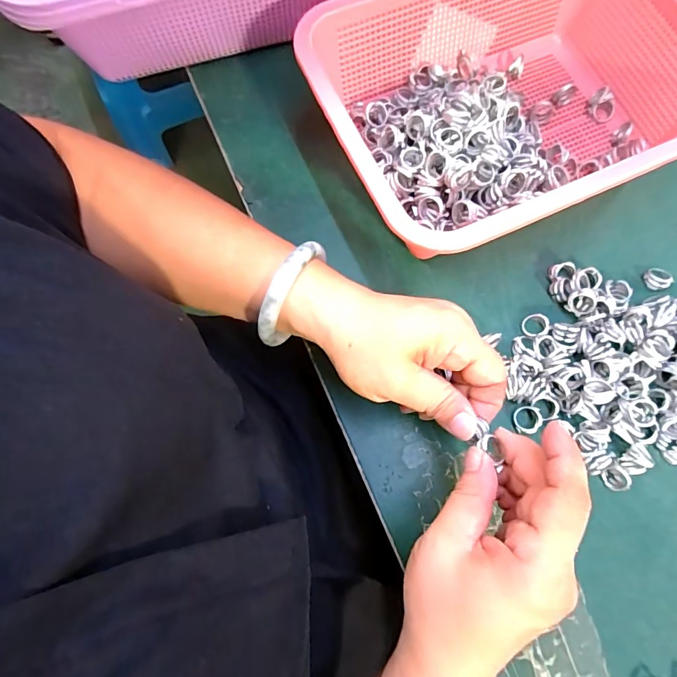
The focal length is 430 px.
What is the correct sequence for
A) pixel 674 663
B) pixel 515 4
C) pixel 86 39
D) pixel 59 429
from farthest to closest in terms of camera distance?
pixel 515 4
pixel 86 39
pixel 674 663
pixel 59 429

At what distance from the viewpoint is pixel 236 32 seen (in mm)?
338

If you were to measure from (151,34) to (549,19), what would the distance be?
1.022ft

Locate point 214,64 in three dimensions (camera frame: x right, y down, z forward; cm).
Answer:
(-10.0, -22.5, 37.2)

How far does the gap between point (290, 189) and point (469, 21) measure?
0.619 feet

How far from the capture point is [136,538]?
164 millimetres

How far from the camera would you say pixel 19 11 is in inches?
10.90

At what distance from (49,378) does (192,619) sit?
0.10 meters

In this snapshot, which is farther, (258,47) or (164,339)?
(258,47)

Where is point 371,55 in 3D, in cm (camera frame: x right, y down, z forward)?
(2.6, -20.8, 32.6)

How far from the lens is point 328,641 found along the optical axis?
1.045 feet

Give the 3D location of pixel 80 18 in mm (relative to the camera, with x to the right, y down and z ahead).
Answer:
(-159, -198, 286)

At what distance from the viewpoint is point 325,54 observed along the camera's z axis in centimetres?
30.4

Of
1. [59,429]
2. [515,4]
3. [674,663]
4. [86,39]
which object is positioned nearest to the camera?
[59,429]

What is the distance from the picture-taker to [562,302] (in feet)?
0.99

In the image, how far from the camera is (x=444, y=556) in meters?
0.19

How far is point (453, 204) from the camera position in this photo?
0.29 meters

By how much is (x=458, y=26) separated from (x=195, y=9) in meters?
0.19

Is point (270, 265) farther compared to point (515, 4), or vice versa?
point (515, 4)

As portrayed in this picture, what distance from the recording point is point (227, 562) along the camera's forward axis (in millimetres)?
182

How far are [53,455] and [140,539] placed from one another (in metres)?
0.05

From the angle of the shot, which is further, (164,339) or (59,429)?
(164,339)

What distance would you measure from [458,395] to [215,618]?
14.9cm
